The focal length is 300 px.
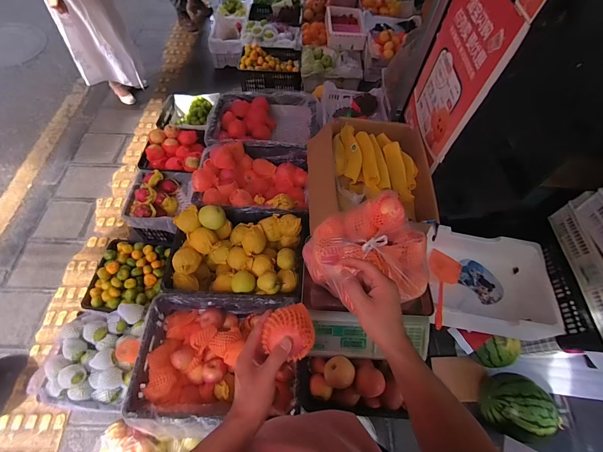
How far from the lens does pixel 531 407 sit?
49.54 inches

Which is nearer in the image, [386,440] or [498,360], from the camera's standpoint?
[386,440]

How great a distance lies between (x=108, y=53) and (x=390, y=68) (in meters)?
1.888

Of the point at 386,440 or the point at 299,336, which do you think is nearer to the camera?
the point at 299,336

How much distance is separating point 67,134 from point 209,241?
200.7 centimetres

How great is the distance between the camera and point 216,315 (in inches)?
39.78

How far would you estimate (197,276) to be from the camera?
3.642 ft

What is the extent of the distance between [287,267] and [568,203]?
1.218 m

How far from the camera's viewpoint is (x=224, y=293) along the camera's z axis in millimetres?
992

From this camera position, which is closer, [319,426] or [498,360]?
[319,426]

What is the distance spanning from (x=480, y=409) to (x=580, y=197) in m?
1.002

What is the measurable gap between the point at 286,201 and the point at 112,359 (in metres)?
0.899

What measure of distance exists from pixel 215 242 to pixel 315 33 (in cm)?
212.9

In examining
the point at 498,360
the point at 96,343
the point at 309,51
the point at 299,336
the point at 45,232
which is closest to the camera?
the point at 299,336

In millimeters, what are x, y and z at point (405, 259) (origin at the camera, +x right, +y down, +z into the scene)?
(231, 74, 679)

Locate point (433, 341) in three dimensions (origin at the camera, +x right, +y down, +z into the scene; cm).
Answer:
(70.4, 61.6, 162.2)

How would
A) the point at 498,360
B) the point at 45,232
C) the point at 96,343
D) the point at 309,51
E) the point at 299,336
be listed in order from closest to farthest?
the point at 299,336 → the point at 96,343 → the point at 498,360 → the point at 45,232 → the point at 309,51

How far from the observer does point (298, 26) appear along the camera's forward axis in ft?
8.228

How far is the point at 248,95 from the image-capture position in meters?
1.461

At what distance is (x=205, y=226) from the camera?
3.530 feet

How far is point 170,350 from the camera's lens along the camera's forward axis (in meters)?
0.961

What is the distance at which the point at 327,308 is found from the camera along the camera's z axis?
788 millimetres

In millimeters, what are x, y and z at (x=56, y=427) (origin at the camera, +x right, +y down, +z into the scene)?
(-1068, 882, 1326)
